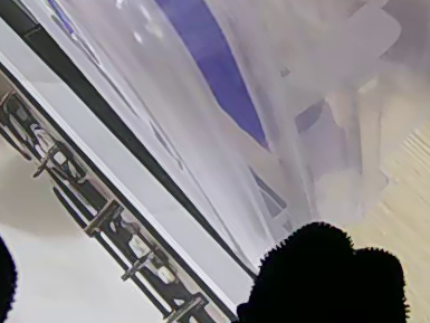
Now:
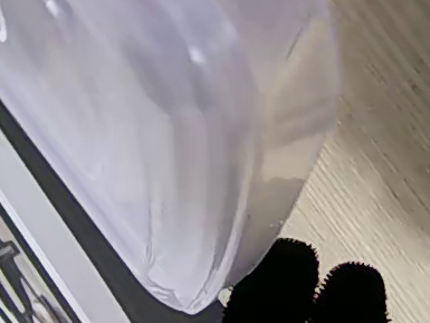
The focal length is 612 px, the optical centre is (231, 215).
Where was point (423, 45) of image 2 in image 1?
out of view
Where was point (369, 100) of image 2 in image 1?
out of view
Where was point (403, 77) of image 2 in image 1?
out of view
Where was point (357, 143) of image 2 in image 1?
out of view
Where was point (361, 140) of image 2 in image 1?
out of view
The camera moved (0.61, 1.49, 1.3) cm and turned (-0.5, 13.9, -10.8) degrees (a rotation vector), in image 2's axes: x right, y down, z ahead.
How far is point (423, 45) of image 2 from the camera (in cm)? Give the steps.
Same point in image 1: out of view, so can't triangulate
Depth ≈ 12.5 cm
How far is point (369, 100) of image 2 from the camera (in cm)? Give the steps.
Same point in image 1: out of view, so can't triangulate
Depth ≈ 14.8 cm
